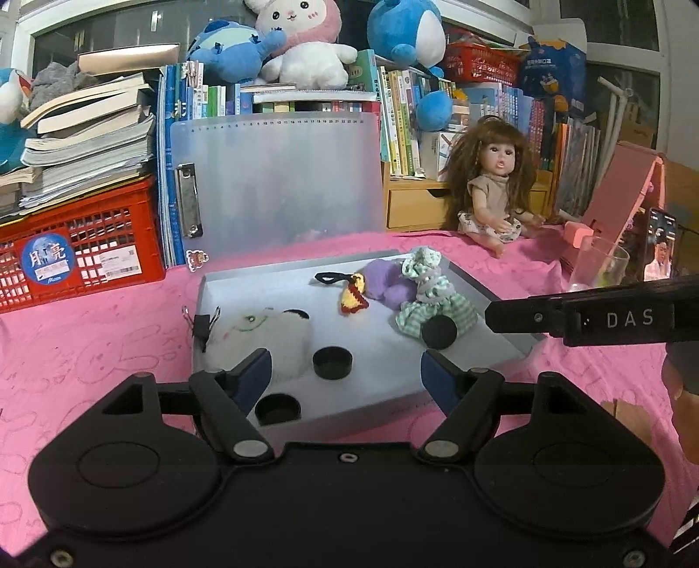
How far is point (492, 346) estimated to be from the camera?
29.6cm

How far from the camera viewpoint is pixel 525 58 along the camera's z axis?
2.159 ft

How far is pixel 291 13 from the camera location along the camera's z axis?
432 mm

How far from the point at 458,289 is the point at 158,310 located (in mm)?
368

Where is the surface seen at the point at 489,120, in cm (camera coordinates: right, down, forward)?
(26.9, -29.5, 53.1)

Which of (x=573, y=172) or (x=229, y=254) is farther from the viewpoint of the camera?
(x=573, y=172)

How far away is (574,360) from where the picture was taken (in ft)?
0.913

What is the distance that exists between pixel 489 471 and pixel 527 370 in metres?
0.267

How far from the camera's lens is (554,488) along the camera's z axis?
0.041 m

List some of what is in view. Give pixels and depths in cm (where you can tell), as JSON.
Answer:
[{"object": "red crate", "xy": [79, 249], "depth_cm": 34.2}, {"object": "open grey file box", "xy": [385, 393]}, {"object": "yellow crochet toy", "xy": [352, 297], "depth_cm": 36.0}, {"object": "binder clip", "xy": [201, 323], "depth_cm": 27.2}, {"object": "purple plush", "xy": [385, 279], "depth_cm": 37.2}, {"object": "white plush", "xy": [262, 336], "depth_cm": 25.5}]

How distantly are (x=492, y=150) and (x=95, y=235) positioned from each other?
2.142 ft

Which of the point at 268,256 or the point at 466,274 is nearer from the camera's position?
the point at 466,274

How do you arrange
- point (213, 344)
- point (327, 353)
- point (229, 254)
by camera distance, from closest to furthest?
1. point (213, 344)
2. point (327, 353)
3. point (229, 254)

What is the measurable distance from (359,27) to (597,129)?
723 mm

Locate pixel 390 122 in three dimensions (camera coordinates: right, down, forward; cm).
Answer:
(8.0, -28.8, 56.8)

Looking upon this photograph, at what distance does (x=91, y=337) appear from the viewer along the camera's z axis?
0.283m

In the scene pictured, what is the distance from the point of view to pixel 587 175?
71.2 cm

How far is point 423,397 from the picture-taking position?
0.218m
